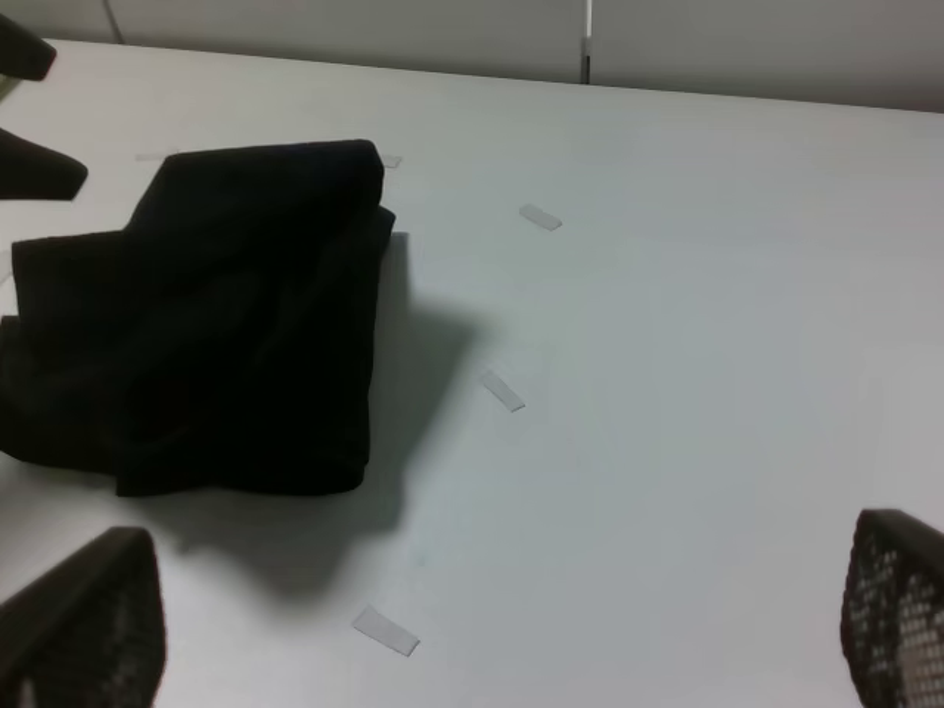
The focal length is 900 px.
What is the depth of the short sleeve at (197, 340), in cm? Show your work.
Actual size ~ 17.3 cm
Edge pixels: (196, 152), (198, 487)
Size in the image = sqrt((198 - 196)**2 + (487 - 152)**2) = 335 px
Distance = focal length * actual size / size in the image = 900 * 17.3 / 335 = 46.5 cm
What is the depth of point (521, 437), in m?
0.47
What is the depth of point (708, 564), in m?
0.42
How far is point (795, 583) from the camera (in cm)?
41.2
